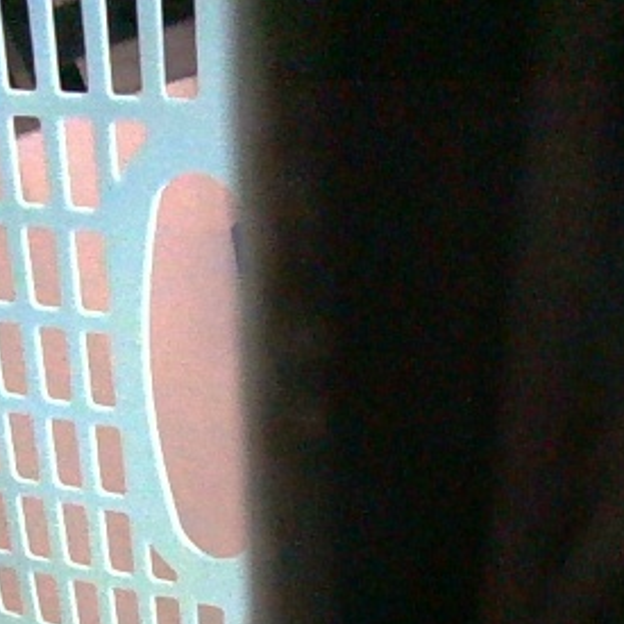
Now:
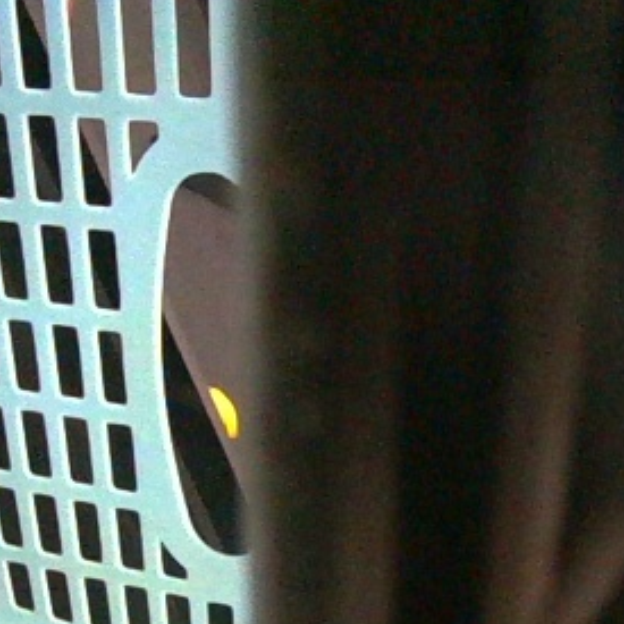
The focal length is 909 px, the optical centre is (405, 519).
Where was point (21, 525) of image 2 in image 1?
[9, 528]
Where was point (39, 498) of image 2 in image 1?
[27, 500]
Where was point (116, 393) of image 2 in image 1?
[104, 395]
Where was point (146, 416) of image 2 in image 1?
[135, 417]
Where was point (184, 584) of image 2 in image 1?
[175, 586]
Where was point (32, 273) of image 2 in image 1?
[19, 275]
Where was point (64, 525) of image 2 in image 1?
[52, 528]
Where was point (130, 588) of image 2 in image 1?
[119, 591]
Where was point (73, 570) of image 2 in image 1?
[62, 573]
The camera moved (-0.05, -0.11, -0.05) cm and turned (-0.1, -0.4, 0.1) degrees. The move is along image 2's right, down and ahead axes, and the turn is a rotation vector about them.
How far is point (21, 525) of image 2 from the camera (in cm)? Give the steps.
In image 1: (9, 528)
Lens distortion: small
Corrected for the turn = (9, 528) rotated by (0.1, 0.4, -0.1) degrees = (17, 527)
Shift in x = 17 - 21 = -4 px, too small to triangulate
Depth ≈ 29.8 cm
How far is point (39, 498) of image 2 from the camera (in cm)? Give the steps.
In image 1: (27, 500)
Lens distortion: small
Corrected for the turn = (27, 500) rotated by (0.1, 0.4, -0.1) degrees = (34, 499)
Shift in x = 34 - 39 = -5 px, too small to triangulate
Depth ≈ 29.1 cm
